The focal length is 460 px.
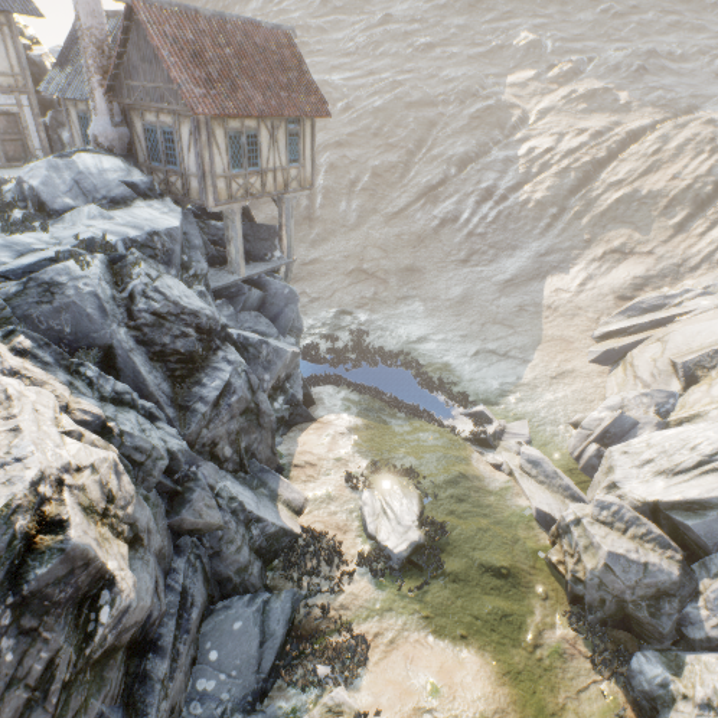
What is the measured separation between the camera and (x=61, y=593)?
5.10m

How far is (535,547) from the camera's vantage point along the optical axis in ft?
49.4

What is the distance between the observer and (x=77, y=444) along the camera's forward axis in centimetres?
623

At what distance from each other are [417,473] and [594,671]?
25.7 ft

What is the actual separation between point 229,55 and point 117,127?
4930 millimetres

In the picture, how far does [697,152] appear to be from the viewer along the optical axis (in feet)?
122

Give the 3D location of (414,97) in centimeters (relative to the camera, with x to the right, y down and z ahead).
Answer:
(638, -2951, 5386)

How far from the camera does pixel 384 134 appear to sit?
1955 inches

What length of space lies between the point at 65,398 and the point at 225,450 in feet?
19.6

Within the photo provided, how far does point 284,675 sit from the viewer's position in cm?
1002

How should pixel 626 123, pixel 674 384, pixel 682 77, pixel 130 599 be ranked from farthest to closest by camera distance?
1. pixel 682 77
2. pixel 626 123
3. pixel 674 384
4. pixel 130 599

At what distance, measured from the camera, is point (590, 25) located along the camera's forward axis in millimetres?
66825

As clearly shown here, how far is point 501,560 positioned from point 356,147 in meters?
44.1

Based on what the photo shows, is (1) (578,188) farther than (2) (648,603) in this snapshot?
Yes

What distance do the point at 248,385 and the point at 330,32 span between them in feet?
263

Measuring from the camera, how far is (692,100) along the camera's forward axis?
4729 centimetres

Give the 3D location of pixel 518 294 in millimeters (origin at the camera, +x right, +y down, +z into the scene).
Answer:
(11198, -4422, 32292)

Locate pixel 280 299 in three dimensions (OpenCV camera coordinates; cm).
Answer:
(-363, -273, 2177)

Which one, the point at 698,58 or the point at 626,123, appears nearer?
the point at 626,123

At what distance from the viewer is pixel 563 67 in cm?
5653

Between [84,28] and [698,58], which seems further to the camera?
[698,58]

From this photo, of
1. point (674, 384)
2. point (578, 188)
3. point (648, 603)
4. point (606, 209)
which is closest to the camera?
point (648, 603)

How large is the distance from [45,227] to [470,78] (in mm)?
57722
